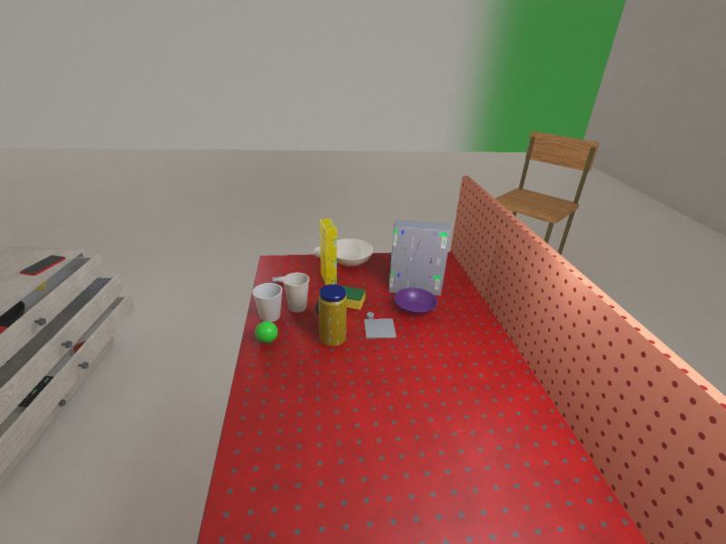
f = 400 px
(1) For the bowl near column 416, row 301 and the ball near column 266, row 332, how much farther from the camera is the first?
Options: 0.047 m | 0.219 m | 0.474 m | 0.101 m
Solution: 0.219 m
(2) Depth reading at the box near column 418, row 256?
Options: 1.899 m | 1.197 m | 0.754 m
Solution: 1.197 m
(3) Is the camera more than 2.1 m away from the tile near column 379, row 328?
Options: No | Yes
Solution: No
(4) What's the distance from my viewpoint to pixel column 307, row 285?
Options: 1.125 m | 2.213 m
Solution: 1.125 m
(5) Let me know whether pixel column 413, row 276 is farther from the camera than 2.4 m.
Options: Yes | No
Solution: No
